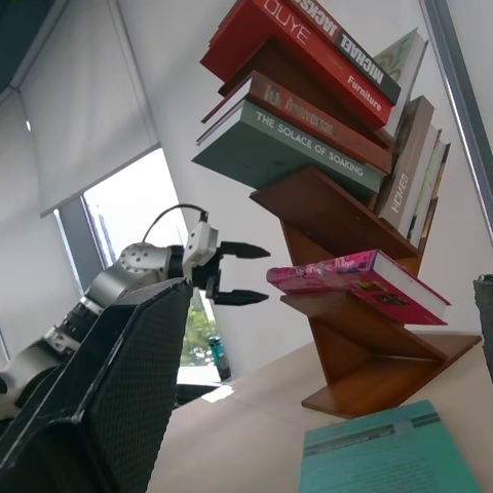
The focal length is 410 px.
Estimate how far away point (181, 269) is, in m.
0.519
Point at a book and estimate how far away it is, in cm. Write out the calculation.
Position in the image: (397, 449)
Edges: (304, 446), (455, 446)
Size in pixels = 455 - 304 = 151 px
Actual size ≈ 16.9 cm
Distance from the camera = focal length · actual size / size in pixels = 410 · 16.9 / 151 = 45.9 cm
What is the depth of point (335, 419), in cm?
56.8
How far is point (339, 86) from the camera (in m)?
0.500
